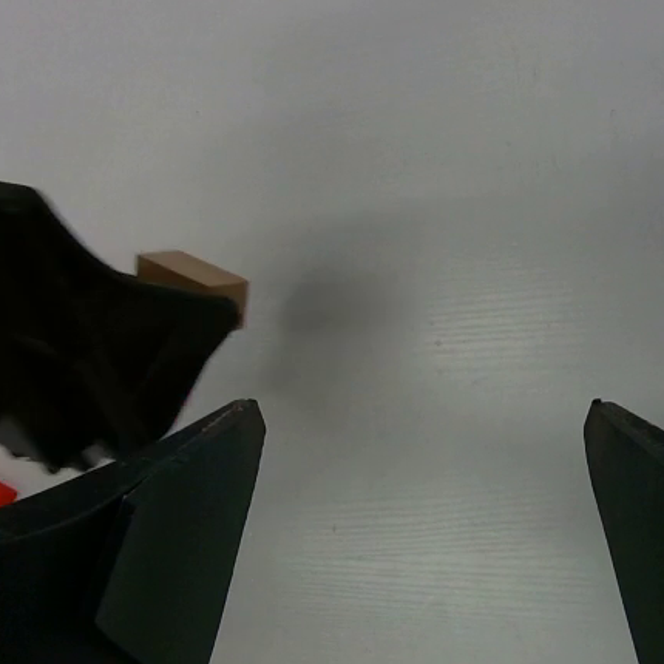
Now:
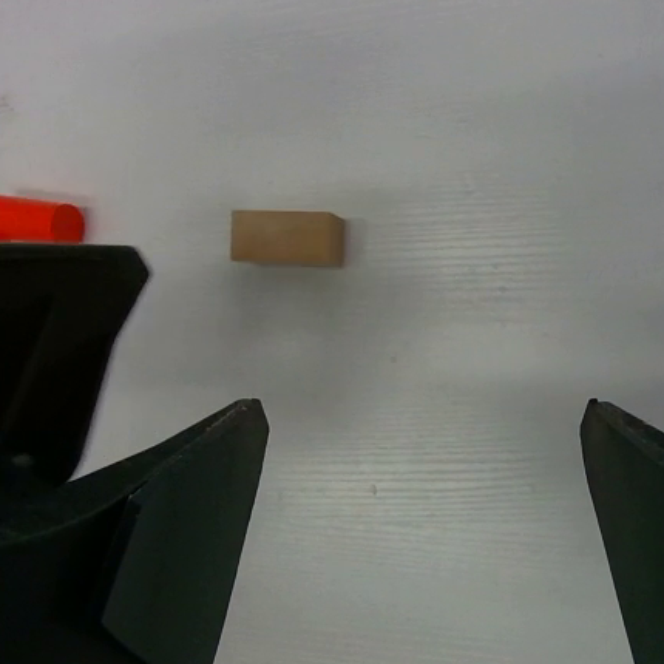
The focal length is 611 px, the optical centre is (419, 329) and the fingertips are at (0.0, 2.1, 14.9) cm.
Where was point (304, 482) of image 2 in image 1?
[269, 521]
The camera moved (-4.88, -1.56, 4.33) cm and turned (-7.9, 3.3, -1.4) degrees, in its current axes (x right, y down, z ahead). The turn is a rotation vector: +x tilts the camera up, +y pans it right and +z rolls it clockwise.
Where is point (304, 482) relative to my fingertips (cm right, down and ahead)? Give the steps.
In image 1: (269, 521)
Lens distortion: small
Without the rotation = (269, 521) rotated by (7.9, -3.3, 1.4) degrees = (233, 430)
Shift in x = 233 - 304 = -71 px
Pixels from centre = 233 - 419 = -186 px
Depth = (focal length * move right - pixels from centre * move ahead) / shift = (611 * (-4.88) - (-186) * 4.33) / (-71) = (-2981.68 - (-805.38)) / (-71) = -2176.3 / (-71) = 30.7 cm
Right of the camera = (x - centre x) * depth / focal length = (304 - 419) * 30.7 / 611 = -5.8 cm
Down from the camera = (y - centre y) * depth / focal length = (482 - 329) * 30.7 / 611 = 7.7 cm
From the fingertips = (right, down, depth) - fingertips = (-5.8, 7.7, 30.7) - (0.0, 2.1, 14.9) = (-5.8, 5.6, 15.8) cm
Between the fingers? no
